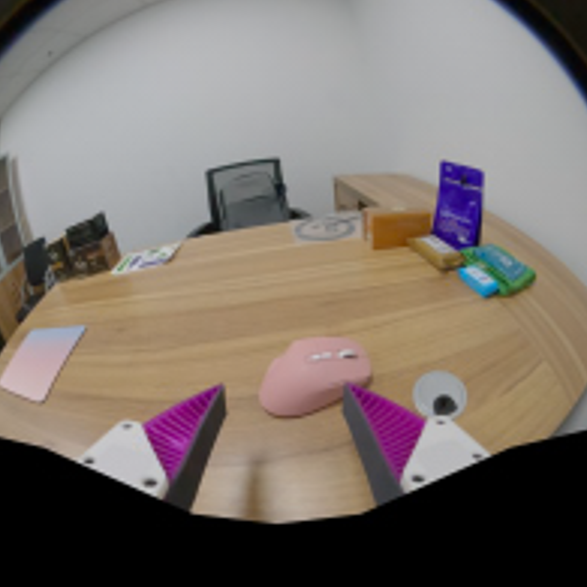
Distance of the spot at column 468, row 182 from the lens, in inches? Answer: Roughly 16.7 inches
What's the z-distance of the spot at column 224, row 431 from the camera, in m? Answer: Roughly 0.234 metres
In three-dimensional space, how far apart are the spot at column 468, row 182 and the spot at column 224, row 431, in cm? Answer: Roughly 60.8 centimetres
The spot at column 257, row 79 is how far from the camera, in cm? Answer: Roughly 132.1 centimetres
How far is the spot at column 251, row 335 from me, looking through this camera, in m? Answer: Roughly 0.358 metres
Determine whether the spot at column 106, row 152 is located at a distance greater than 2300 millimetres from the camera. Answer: No
